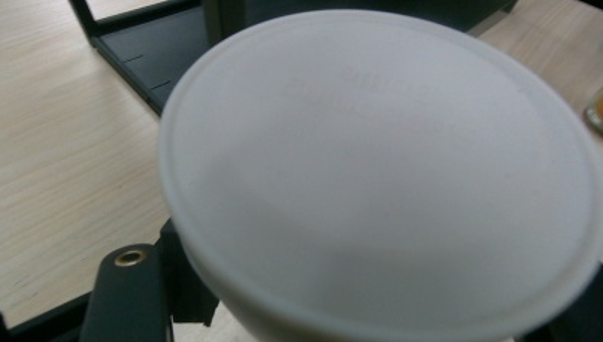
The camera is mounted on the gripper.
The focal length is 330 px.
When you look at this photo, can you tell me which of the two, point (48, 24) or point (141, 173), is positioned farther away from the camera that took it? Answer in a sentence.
The farther one is point (48, 24).
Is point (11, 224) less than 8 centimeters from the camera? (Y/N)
N
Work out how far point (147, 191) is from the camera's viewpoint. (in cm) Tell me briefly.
Estimated at 19.8 centimeters.
